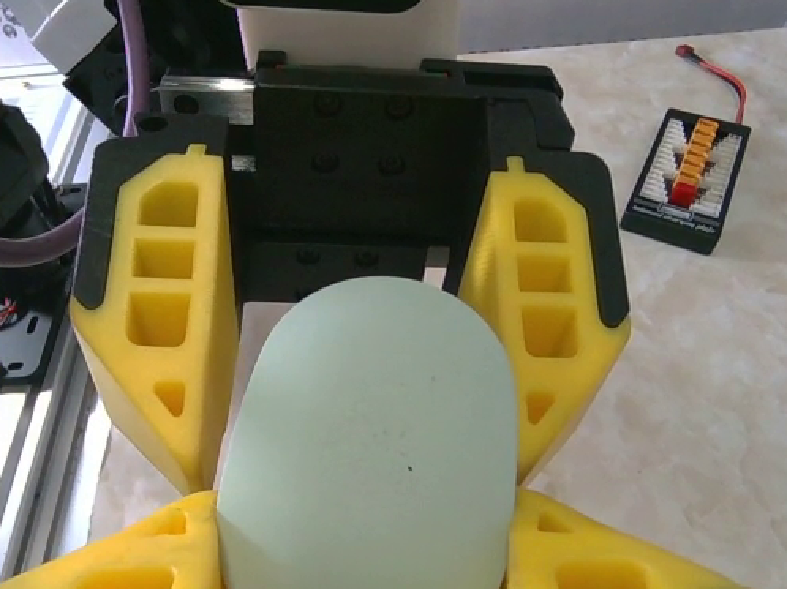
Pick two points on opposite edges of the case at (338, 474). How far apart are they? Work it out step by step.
True size: about 3.9 cm
Edges: (223, 474), (515, 474)
Apparent size = 515 - 223 = 292 px
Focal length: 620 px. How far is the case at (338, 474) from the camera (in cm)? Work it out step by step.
Depth = focal length * true size / apparent size = 620 * 3.9 / 292 = 8.3 cm
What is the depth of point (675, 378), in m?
0.399
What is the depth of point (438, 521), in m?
0.080
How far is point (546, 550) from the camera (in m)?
0.074
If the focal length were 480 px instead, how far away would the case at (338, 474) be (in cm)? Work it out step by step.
Depth = focal length * true size / apparent size = 480 * 3.9 / 292 = 6.4 cm
